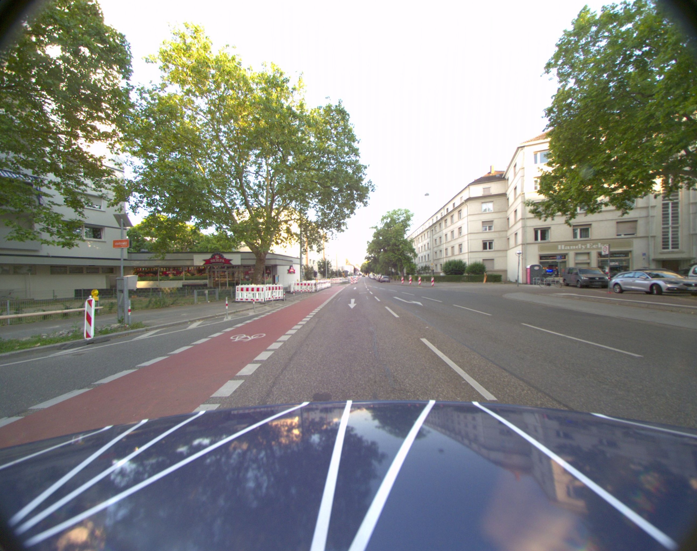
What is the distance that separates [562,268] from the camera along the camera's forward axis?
28066 millimetres

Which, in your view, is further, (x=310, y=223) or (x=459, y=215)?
(x=459, y=215)

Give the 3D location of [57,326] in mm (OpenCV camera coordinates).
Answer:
(-10931, 1813, 9152)

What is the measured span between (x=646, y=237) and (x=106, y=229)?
52676 millimetres

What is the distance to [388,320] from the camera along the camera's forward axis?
29.2 feet

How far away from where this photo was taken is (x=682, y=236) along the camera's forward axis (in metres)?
24.1

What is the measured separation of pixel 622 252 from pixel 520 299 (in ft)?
72.0

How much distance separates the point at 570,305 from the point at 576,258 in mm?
21585

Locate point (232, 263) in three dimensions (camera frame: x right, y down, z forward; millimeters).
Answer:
(-11523, -1455, 23949)

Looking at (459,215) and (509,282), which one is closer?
(509,282)

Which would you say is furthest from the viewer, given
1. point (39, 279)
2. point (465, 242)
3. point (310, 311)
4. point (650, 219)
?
point (465, 242)

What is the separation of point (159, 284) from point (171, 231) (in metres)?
5.68

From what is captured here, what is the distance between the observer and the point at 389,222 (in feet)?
194

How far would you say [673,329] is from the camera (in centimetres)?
723

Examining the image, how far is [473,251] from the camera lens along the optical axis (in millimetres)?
39346

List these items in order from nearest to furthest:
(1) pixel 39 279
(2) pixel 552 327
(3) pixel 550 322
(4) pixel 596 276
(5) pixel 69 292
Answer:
(2) pixel 552 327 → (3) pixel 550 322 → (1) pixel 39 279 → (5) pixel 69 292 → (4) pixel 596 276

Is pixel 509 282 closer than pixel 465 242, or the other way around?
pixel 509 282

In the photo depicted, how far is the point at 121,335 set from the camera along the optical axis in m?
7.66

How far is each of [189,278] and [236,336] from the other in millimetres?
22227

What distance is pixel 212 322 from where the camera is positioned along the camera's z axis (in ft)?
33.2

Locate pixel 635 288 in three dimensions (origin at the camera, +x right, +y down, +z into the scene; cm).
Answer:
(1722, 62, 1476)

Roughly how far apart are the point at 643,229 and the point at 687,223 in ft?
10.4

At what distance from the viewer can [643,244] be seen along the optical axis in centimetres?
2511
